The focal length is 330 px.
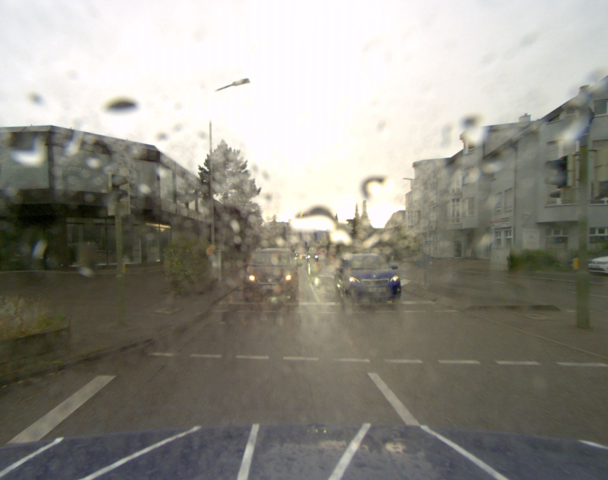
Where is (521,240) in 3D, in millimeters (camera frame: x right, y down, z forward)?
(15694, 120, 27046)

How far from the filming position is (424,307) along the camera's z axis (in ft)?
31.5

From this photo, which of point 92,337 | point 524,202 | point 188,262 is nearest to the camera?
point 92,337

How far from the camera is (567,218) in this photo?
83.4 feet

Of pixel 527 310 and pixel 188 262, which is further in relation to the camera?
pixel 188 262

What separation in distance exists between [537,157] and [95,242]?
40209 millimetres

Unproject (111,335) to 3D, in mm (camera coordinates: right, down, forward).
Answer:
(-3876, 1896, 5958)

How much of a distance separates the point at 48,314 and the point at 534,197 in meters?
30.5

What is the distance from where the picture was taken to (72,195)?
15.2 metres

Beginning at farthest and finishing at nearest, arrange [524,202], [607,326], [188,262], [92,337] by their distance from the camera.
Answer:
[524,202]
[188,262]
[607,326]
[92,337]

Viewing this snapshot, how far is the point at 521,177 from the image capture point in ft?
88.9

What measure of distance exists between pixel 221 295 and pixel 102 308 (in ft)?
13.6

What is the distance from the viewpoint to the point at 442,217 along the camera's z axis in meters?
37.9

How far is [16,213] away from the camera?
14.1 m

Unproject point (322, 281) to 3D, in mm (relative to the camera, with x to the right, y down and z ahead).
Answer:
(791, 2255, 17624)

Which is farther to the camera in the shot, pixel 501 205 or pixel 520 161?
pixel 501 205

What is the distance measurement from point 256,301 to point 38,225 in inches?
543

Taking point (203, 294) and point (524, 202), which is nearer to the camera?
point (203, 294)

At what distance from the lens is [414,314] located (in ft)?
28.6

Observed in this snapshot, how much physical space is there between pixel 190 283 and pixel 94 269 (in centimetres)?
928

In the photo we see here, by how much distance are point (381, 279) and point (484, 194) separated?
26.8 metres

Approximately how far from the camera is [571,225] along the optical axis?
87.2 feet

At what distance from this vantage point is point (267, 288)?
9664 mm
